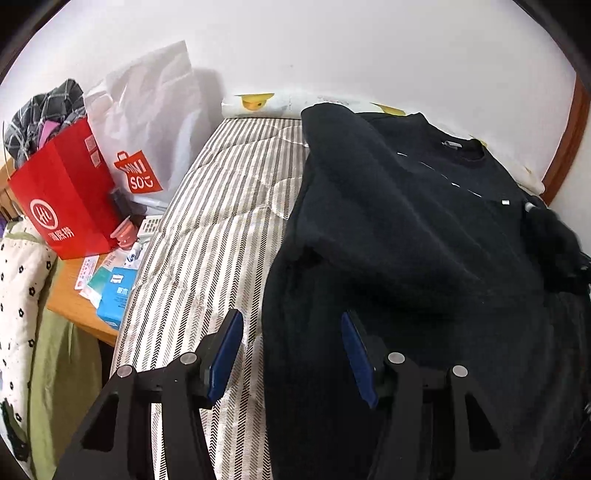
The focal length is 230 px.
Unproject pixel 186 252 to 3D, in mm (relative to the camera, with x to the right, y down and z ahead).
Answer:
(-82, -1, 167)

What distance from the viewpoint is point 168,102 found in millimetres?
256

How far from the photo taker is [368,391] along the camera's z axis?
70 mm

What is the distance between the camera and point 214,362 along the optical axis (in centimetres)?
7.4

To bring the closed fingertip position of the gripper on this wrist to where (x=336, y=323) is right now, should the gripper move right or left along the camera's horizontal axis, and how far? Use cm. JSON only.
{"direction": "right", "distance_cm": 2.9}

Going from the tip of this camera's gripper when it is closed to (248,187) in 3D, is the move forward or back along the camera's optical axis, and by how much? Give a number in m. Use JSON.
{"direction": "forward", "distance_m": 0.087}

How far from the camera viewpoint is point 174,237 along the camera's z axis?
17.6cm

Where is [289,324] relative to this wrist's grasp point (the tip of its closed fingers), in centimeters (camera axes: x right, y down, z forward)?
(-0.1, 0.9, 0.2)

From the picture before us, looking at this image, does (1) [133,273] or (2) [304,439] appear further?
(1) [133,273]

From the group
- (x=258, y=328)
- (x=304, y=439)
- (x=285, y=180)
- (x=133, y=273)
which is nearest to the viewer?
(x=304, y=439)

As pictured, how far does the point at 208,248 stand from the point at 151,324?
0.239ft

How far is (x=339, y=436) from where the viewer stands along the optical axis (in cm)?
9.8

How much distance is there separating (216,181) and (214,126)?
216mm

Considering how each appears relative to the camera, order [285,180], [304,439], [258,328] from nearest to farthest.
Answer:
[304,439], [258,328], [285,180]

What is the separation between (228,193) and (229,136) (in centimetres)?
13.3

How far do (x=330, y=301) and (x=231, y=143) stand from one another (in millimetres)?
243

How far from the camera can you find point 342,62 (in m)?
0.281

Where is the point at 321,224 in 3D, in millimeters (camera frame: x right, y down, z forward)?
(21, -19, 154)

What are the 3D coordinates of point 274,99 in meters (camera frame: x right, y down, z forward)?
(-0.026, -0.248, 0.309)

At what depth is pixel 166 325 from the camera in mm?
131

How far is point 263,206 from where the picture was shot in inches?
7.97

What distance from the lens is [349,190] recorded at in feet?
0.554

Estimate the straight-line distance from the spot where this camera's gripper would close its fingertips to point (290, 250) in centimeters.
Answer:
4.1

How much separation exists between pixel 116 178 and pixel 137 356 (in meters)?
0.376

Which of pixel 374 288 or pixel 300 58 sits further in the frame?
pixel 300 58

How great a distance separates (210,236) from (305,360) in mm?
119
